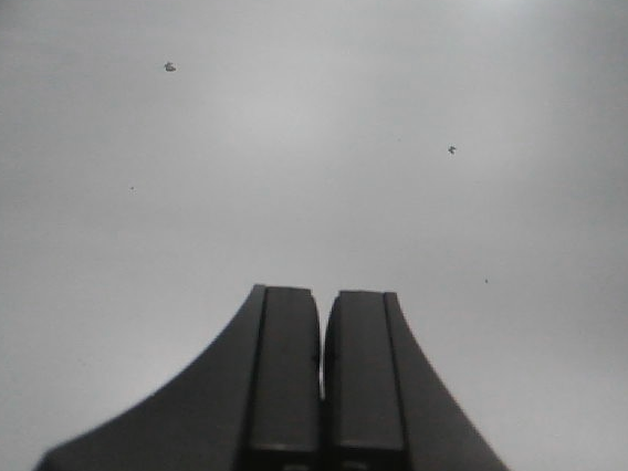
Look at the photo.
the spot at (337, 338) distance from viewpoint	9.5 centimetres.
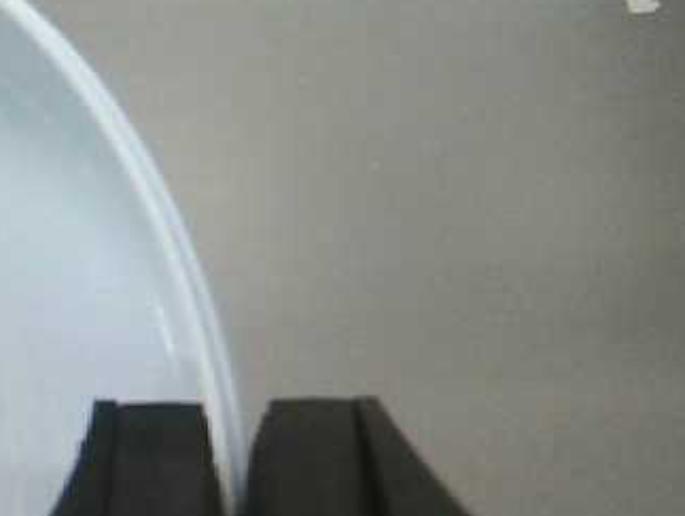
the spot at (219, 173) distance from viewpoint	201.0 centimetres.
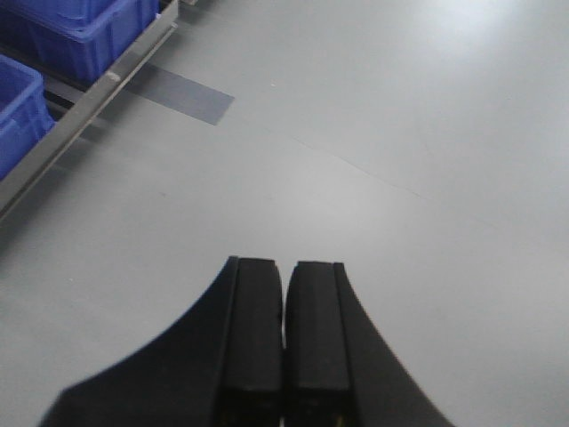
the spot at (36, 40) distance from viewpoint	104.5 centimetres.
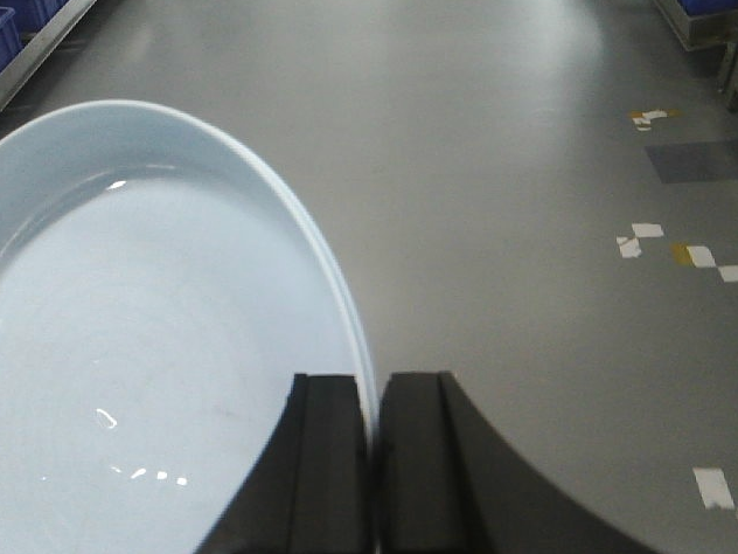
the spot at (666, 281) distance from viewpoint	128.0 centimetres.
